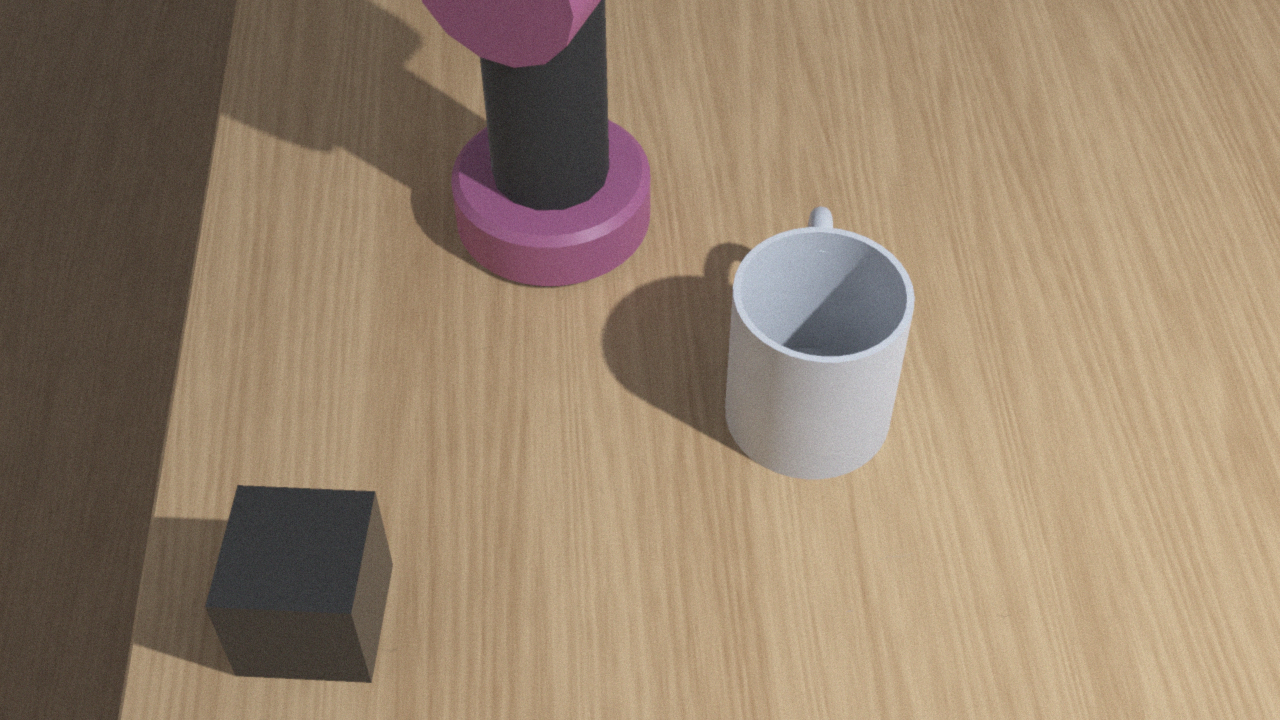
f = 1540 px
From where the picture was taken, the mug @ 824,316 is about 702 mm away.
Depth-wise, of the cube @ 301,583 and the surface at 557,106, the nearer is the cube @ 301,583.
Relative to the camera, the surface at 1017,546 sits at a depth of 657 mm.
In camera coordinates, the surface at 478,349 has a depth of 726 mm.
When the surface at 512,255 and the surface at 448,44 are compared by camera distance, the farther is the surface at 448,44.
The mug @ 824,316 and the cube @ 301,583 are 265 mm apart.
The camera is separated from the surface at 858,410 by 645 mm.
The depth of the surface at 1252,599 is 640 mm.
